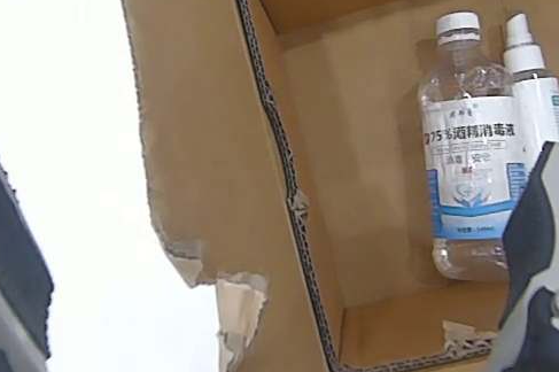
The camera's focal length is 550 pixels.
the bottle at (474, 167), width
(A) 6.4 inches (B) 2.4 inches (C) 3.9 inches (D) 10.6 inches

B

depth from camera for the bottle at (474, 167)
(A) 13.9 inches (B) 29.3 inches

A

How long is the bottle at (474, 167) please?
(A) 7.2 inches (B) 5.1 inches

A

